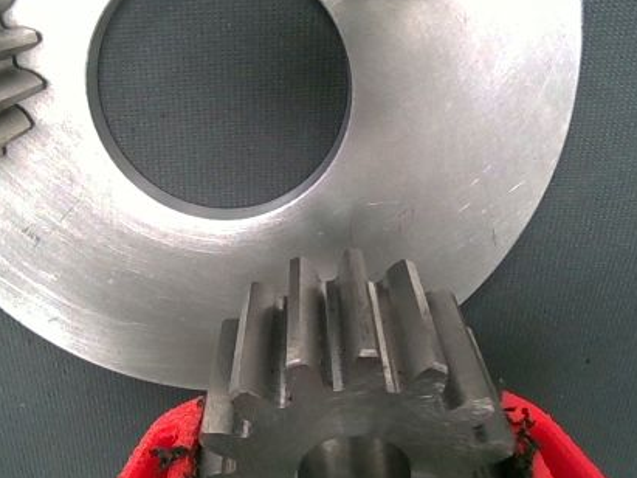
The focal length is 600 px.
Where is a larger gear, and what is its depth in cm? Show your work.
Location: (354, 429)
Opposite edges: (204, 417), (498, 400)
Apparent size = sqrt((498 - 204)**2 + (417 - 400)**2) = 294 px
True size ~ 3.8 cm
Distance from the camera = focal length * true size / apparent size = 600 * 3.8 / 294 = 7.8 cm
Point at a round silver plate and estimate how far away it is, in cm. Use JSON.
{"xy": [126, 275], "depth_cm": 12.8}
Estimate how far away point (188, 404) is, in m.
0.089
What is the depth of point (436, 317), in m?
0.086
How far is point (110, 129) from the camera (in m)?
0.122
